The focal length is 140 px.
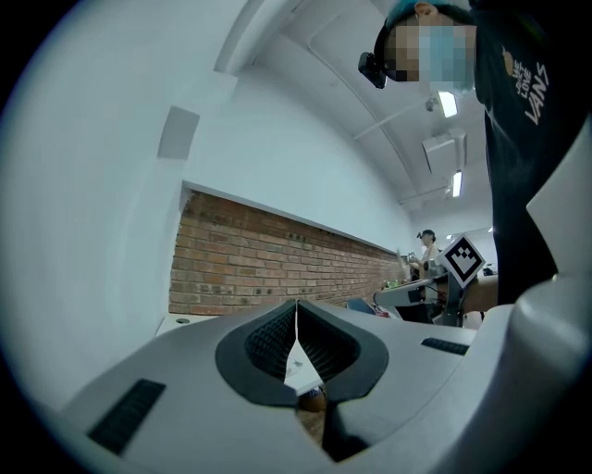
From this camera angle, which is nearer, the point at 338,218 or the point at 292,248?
the point at 292,248

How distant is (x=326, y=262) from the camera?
128.2cm

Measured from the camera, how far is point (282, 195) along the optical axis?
0.899m

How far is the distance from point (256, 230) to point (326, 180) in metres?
0.774

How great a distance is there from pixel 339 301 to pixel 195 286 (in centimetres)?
127.9

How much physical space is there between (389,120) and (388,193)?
1.429 meters

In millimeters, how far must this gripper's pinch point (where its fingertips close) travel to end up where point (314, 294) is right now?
1140

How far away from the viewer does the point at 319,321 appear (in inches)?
3.20

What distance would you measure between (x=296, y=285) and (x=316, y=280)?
8.75 inches

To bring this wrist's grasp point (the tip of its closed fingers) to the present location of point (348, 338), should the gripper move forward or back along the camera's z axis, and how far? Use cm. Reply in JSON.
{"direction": "back", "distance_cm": 4.8}

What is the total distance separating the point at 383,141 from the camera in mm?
1847

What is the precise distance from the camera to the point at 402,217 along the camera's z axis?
3073 millimetres

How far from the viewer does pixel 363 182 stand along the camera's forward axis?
5.777 ft

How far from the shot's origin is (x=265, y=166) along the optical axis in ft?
2.765

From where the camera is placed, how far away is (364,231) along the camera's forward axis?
1.547 meters

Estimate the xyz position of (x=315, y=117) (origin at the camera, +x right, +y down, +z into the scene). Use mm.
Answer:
(225, -1351, 1324)

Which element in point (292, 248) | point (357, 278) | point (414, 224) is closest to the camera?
point (292, 248)

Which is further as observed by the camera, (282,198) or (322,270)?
(322,270)

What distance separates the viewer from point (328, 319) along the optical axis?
77mm

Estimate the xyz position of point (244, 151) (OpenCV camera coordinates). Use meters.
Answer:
(-0.319, -0.514, 0.763)

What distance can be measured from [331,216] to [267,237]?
581 mm

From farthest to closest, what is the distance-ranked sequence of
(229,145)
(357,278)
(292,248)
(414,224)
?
(414,224) > (357,278) > (292,248) > (229,145)

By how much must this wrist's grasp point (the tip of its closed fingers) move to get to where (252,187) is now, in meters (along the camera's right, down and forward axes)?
(-0.266, -0.327, 0.663)

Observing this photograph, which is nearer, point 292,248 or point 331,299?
point 292,248

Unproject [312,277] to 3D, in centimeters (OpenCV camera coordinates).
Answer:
(13.4, 36.3, 114.9)

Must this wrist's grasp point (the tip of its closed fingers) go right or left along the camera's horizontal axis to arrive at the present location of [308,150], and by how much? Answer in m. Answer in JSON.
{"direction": "right", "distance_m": 0.101}

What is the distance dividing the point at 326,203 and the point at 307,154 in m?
0.462
